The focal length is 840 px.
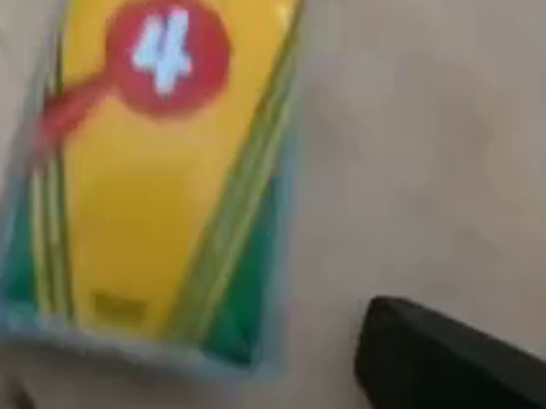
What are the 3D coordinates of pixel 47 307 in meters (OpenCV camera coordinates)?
(-0.026, 0.012, 0.094)

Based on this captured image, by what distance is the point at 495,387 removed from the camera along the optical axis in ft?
0.280

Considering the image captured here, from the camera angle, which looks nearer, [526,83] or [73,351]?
[73,351]

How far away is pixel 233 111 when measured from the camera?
10.1cm

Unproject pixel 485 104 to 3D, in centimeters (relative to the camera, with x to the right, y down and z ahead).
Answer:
(3.0, -1.5, 13.1)

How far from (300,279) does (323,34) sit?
0.121ft

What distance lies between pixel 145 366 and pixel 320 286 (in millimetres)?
27

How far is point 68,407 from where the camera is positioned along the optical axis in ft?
0.354

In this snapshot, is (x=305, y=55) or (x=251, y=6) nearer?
(x=251, y=6)

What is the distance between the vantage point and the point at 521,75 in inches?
5.26

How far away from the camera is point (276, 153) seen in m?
0.105

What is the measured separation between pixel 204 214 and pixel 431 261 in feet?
0.129

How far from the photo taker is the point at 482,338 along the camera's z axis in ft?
0.326

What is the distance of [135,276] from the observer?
0.314ft

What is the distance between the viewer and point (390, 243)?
0.404 ft

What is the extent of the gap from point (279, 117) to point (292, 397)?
38 millimetres

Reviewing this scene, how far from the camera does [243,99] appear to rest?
0.102m

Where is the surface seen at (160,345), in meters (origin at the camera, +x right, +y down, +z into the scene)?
(-0.013, 0.017, 0.098)

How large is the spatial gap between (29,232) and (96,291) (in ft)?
0.036

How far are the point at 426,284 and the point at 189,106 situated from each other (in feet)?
0.147
